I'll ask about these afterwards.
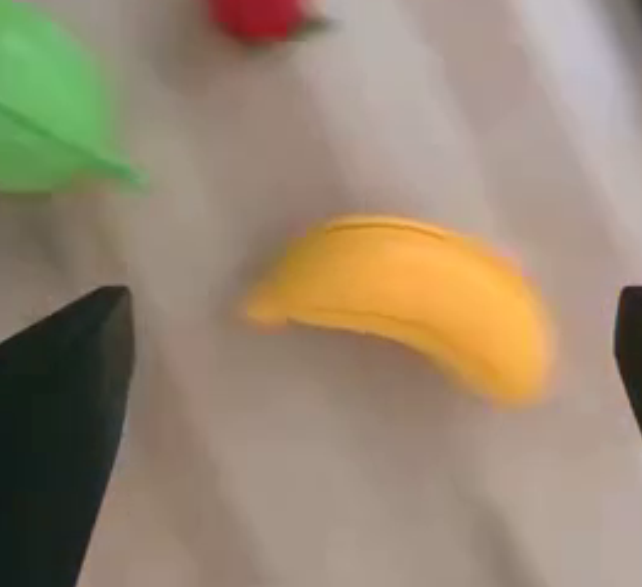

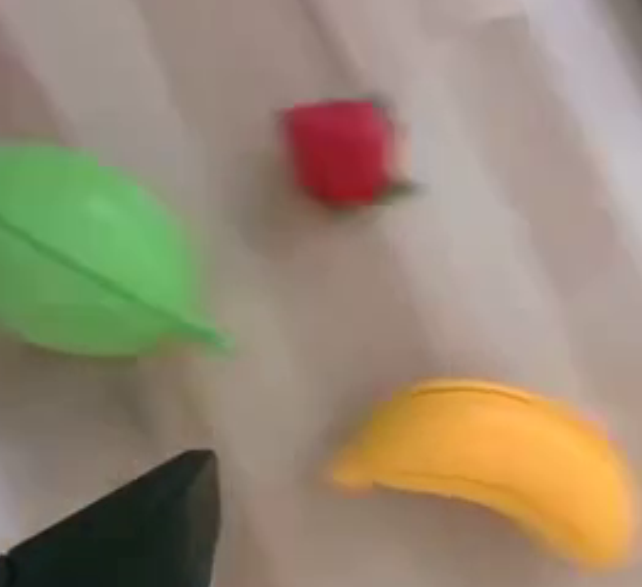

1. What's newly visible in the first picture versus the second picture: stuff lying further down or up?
Down.
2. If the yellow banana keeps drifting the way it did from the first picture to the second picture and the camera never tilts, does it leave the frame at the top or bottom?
Bottom.
